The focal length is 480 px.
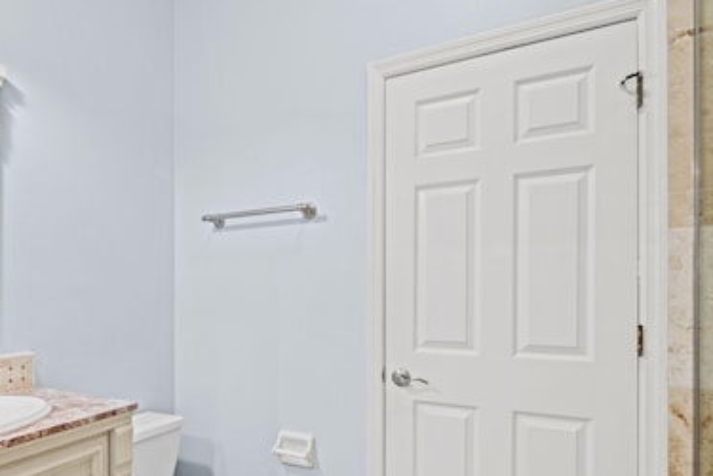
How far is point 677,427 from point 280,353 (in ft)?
4.19

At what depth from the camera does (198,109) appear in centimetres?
212

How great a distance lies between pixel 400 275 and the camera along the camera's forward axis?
172 cm

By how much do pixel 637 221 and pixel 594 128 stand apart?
300 mm

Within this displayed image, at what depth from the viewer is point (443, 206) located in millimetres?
1691

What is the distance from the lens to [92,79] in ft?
5.76

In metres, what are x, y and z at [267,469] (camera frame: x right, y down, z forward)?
(-0.37, 0.95, 1.82)

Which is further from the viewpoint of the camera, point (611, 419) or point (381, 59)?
point (381, 59)

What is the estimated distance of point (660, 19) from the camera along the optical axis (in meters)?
1.55

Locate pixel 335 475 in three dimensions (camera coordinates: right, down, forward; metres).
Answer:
(-0.09, 0.91, 1.72)

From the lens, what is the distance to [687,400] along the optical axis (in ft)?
4.60

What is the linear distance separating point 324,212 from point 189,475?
1.30m

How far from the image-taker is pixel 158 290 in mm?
1986

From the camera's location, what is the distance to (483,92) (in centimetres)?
169

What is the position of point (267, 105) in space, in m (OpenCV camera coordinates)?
(-0.38, -0.53, 1.99)

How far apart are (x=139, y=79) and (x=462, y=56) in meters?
1.28

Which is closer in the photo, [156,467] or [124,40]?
[156,467]

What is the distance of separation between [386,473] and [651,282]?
102 centimetres

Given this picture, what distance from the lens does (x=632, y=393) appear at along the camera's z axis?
1447mm

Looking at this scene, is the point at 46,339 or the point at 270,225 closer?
the point at 46,339

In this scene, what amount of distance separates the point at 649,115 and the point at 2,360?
2.03 meters
